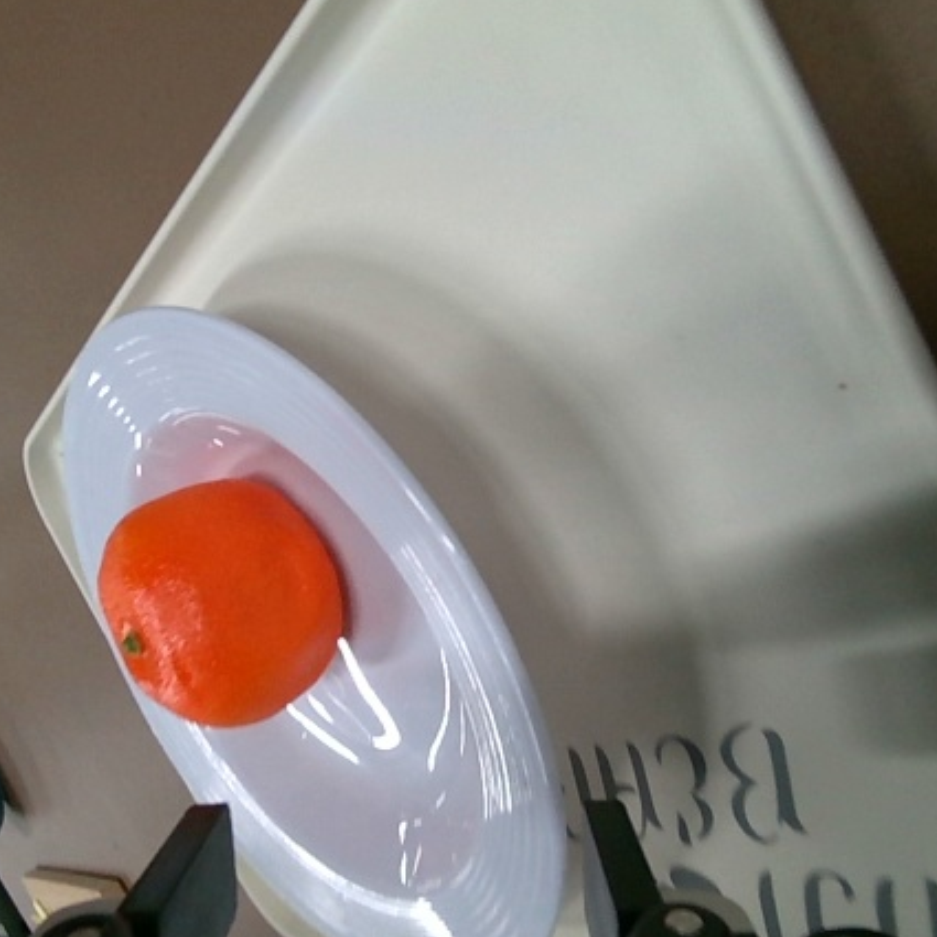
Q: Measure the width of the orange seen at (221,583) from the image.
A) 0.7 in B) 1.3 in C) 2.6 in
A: C) 2.6 in
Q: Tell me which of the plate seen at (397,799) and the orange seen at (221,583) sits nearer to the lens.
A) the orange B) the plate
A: A) the orange
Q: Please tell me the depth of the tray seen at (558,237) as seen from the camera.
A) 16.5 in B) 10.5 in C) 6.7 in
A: C) 6.7 in
